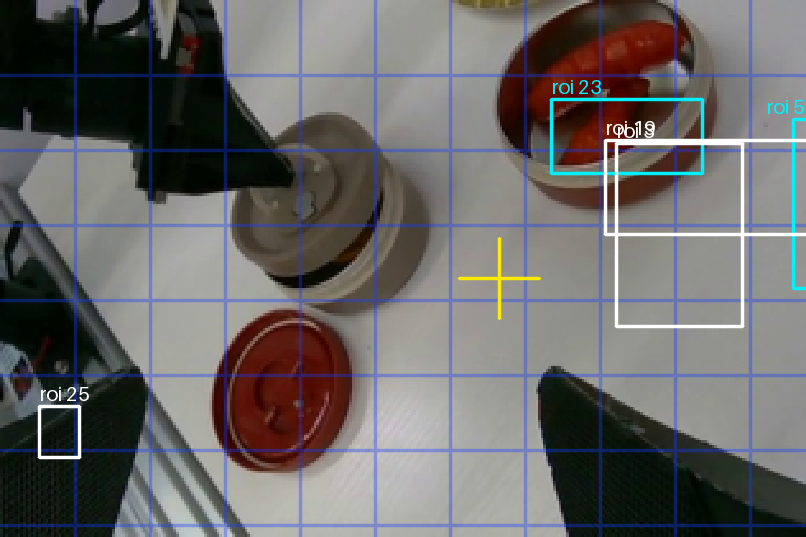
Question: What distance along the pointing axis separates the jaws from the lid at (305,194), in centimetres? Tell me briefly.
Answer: 23.7 cm from the fingertips.

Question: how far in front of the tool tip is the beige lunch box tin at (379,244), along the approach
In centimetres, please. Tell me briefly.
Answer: 20.6 cm from the fingertips.

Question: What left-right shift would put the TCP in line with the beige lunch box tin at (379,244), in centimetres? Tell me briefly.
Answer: Around 2.1 cm right.

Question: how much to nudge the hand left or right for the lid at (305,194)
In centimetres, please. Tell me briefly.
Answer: 2.6 cm left, approximately.

